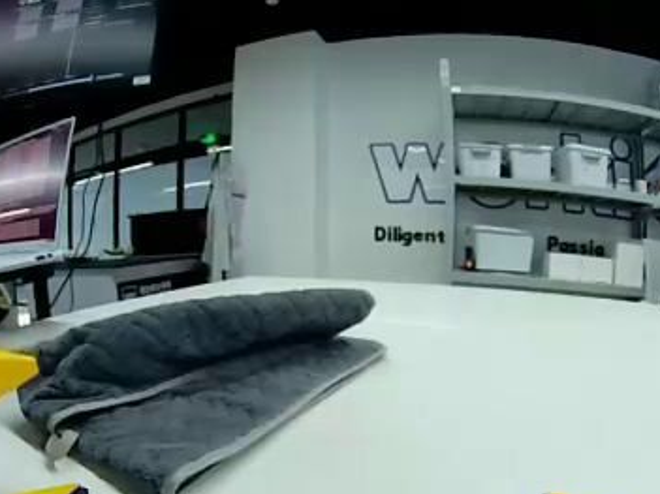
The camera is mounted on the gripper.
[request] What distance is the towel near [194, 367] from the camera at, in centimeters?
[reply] 32.5
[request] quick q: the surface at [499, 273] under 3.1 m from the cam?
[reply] Yes
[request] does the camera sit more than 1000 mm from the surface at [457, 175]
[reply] Yes
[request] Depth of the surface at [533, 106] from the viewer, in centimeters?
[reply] 226.2
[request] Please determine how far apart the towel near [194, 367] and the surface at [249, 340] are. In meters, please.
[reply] 0.060
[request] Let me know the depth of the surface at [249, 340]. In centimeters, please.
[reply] 36.3
